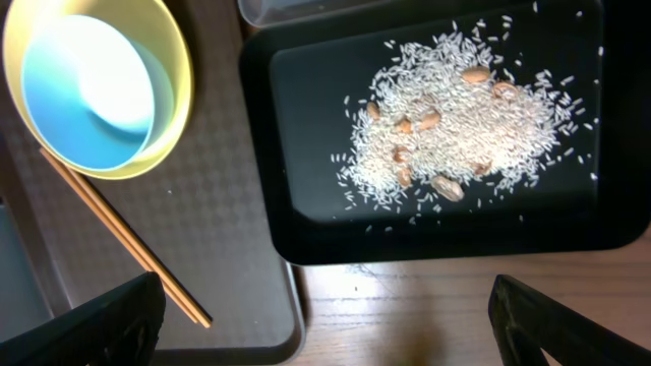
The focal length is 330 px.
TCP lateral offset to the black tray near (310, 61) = left 1.1 cm
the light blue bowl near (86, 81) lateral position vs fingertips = left 22.4 cm
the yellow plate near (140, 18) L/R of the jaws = left
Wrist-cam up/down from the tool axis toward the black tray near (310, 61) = up
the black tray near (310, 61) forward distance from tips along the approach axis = 21.5 cm
